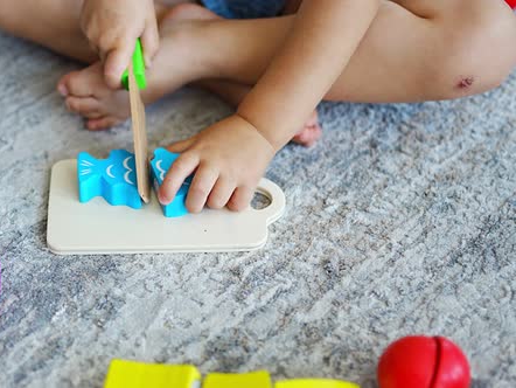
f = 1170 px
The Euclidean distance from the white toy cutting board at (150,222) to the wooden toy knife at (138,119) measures 7.3 cm.
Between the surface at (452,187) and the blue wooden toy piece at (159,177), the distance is 21.9 cm.
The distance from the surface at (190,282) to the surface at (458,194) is 21.6 cm.
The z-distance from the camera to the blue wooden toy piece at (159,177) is 82.8 cm.
